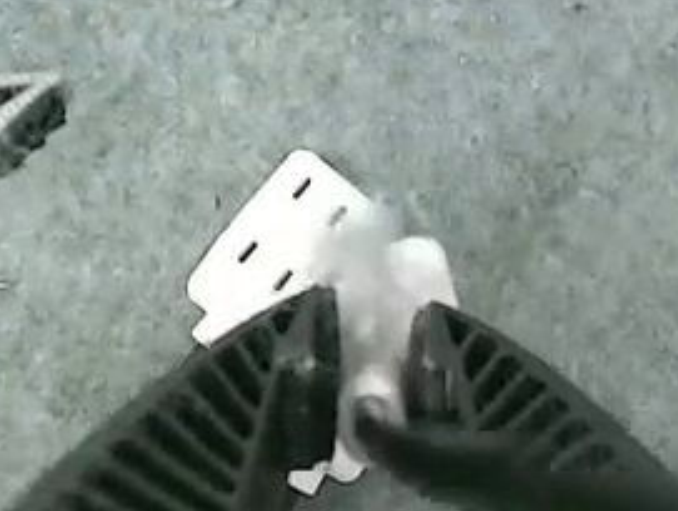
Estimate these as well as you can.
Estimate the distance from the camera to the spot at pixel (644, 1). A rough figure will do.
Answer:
31 cm.
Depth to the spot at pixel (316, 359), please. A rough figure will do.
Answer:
13 cm.
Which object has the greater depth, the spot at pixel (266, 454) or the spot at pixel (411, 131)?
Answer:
The spot at pixel (411, 131).
